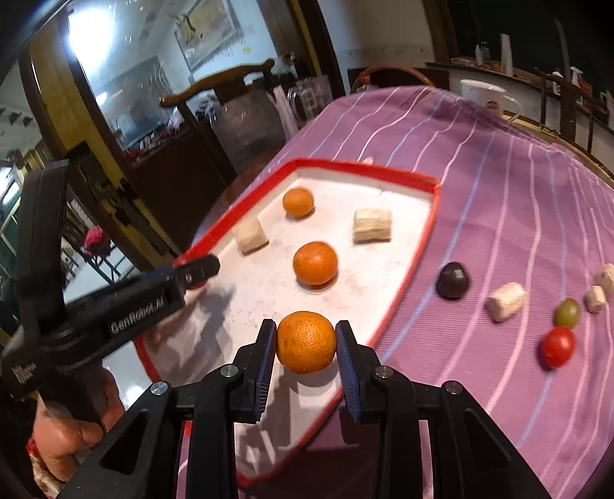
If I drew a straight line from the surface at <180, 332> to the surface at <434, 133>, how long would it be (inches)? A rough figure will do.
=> It comes to 17 inches.
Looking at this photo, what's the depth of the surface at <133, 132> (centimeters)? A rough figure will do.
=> Approximately 85 centimeters.
